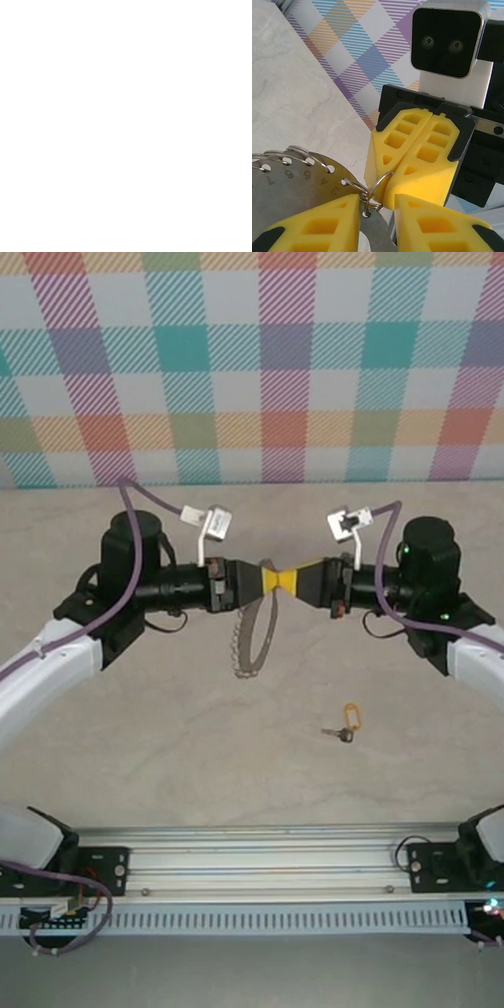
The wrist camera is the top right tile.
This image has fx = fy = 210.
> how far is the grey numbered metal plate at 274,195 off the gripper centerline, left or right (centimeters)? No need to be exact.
left: 5 cm
